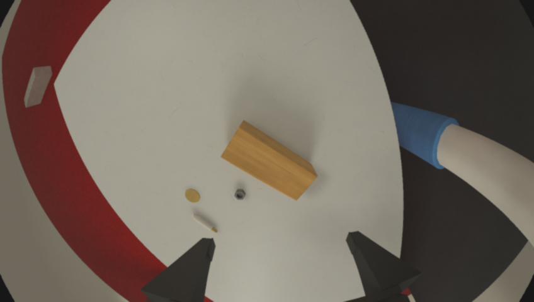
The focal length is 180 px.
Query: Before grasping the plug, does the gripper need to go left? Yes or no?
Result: yes
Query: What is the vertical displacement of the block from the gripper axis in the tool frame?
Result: 0.8 inches up
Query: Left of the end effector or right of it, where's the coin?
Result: left
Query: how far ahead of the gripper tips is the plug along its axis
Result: ~4.3 inches
